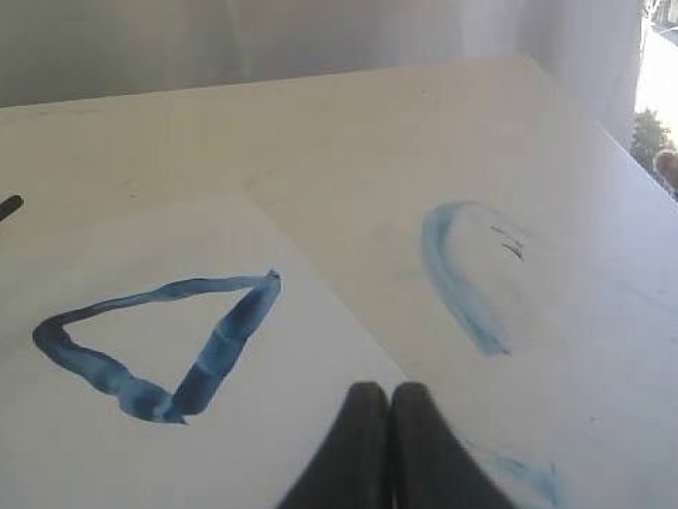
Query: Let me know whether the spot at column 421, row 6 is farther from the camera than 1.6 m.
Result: No
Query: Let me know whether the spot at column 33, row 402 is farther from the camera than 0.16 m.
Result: Yes
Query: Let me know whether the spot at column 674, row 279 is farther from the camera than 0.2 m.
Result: Yes
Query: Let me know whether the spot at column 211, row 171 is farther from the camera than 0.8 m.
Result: No
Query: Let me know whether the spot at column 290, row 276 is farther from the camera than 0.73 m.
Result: No
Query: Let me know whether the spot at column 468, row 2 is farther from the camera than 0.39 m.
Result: Yes
